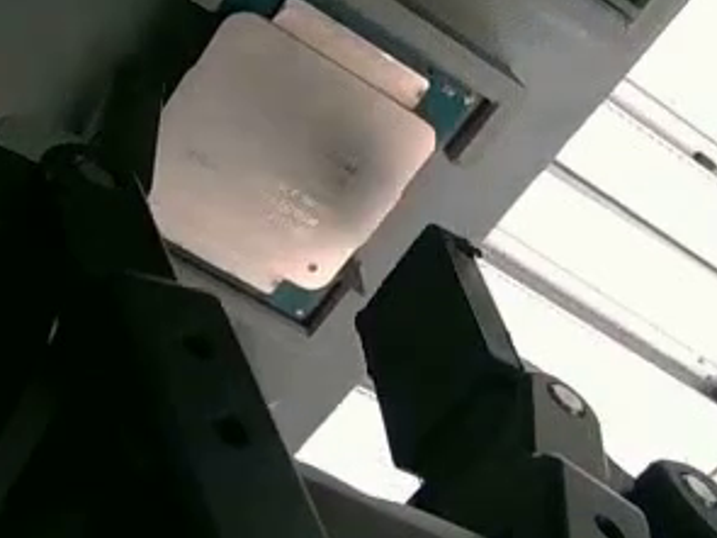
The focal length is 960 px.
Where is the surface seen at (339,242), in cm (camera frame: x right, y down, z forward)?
(-0.4, -0.5, 17.4)

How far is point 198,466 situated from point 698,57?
0.149m

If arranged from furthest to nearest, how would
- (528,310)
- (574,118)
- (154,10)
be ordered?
(528,310)
(574,118)
(154,10)

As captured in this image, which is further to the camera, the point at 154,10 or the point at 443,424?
the point at 154,10

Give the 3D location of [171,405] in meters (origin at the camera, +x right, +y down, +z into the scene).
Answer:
(-0.015, 0.011, 0.077)

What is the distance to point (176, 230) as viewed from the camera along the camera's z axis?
170 millimetres

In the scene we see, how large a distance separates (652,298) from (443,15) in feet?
0.270

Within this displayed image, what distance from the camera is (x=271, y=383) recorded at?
206 mm

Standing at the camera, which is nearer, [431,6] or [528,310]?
[431,6]

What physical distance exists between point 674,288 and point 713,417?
38mm

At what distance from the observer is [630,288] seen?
0.214 metres

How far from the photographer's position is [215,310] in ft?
0.309

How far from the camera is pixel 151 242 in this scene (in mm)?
103

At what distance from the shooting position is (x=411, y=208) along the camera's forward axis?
0.614 ft

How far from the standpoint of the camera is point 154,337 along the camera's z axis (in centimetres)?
8.3

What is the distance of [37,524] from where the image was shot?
7.1cm

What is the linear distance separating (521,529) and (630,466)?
15.1cm

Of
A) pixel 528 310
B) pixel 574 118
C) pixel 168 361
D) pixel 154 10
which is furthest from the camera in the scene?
pixel 528 310

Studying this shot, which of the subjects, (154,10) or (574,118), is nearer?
(154,10)

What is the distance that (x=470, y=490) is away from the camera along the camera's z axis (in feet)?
0.371

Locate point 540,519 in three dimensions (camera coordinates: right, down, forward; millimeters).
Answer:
(17, 24, 96)

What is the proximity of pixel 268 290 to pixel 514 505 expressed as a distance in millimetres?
85

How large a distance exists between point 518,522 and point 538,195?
11.0 cm
